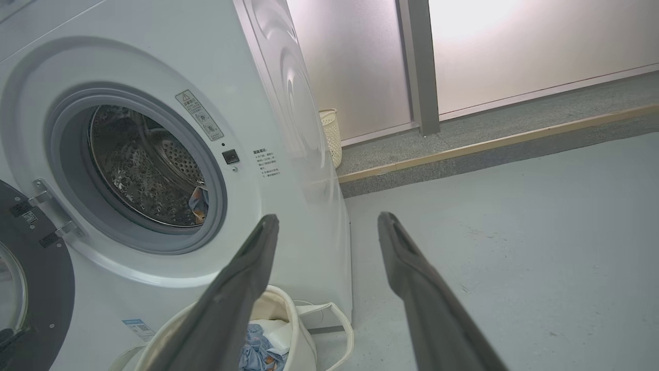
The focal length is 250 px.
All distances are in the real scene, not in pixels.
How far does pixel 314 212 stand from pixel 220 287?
411 mm

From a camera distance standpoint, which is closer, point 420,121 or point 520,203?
point 520,203

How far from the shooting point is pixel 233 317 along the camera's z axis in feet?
0.23

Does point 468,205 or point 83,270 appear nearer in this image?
point 83,270

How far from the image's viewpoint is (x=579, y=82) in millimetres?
1191

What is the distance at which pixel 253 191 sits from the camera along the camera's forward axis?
0.45 metres

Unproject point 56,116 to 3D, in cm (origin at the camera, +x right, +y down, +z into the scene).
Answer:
(-45.5, -11.6, 40.5)

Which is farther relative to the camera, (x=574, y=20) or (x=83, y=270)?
(x=574, y=20)

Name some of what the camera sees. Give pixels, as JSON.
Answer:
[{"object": "small woven bin", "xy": [331, 136]}]

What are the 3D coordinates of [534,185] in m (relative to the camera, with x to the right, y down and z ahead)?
(0.726, 0.002, 0.879)

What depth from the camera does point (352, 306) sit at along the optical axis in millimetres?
669

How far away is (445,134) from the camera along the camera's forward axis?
1.20m

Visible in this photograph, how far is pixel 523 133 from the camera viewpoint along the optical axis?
0.99 metres

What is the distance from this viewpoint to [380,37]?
4.007 feet

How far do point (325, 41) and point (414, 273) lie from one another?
1371 mm

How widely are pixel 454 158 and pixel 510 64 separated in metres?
0.62

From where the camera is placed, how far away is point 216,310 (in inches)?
2.68

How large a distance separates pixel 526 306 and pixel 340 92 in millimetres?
1161
